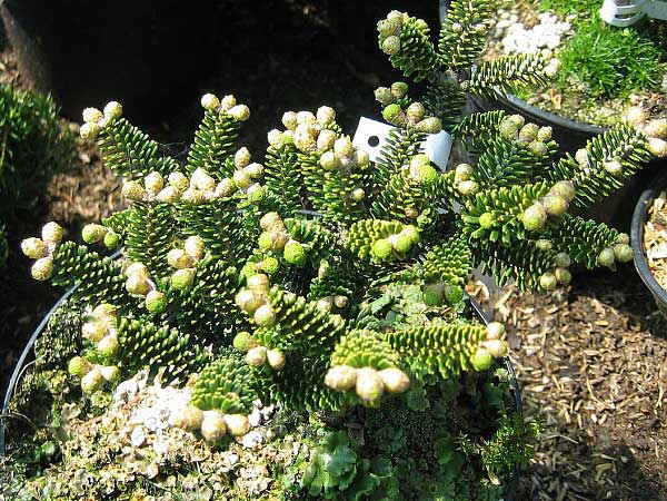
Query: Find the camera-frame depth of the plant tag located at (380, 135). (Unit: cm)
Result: 40.4
